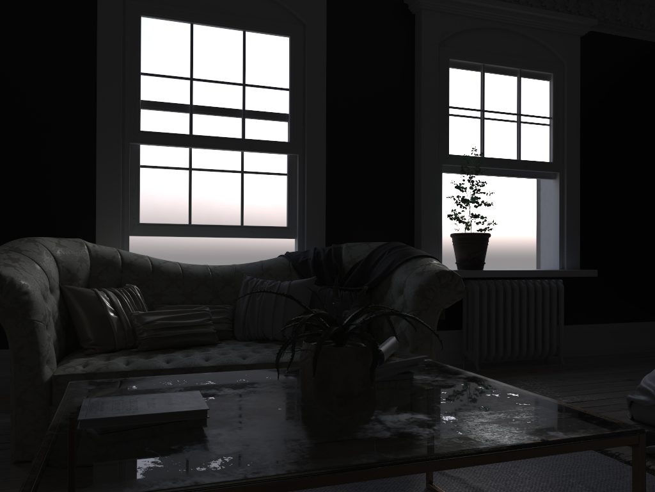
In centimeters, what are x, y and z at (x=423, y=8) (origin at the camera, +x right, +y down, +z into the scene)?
(88, -229, 523)

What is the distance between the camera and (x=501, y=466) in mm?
2740

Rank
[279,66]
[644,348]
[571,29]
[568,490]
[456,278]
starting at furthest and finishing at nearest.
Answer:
[644,348] → [571,29] → [279,66] → [456,278] → [568,490]

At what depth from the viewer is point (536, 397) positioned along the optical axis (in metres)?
1.79

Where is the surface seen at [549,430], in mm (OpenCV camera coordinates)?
(562, 439, 1437)

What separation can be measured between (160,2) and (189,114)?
895 millimetres

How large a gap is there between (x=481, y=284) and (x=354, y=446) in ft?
13.5

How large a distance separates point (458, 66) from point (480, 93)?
33cm

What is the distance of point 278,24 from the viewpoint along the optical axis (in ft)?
15.8

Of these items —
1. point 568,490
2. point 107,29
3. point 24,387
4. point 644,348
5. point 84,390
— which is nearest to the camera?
point 84,390

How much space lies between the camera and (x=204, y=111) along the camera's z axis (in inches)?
182

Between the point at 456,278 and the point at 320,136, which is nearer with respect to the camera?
the point at 456,278

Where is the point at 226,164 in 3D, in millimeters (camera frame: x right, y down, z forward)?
(-840, -769, 4728)

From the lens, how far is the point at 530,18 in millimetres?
5556

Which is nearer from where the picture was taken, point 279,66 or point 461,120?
point 279,66

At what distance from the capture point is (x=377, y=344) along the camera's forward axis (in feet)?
5.03

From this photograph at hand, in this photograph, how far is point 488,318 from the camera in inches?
207

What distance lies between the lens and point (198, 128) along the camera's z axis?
181 inches

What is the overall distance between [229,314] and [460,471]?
74.9 inches

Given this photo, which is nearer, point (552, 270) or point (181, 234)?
point (181, 234)

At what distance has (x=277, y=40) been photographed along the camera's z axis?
483 cm

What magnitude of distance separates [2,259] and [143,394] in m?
1.88

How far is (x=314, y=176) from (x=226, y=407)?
11.2 ft
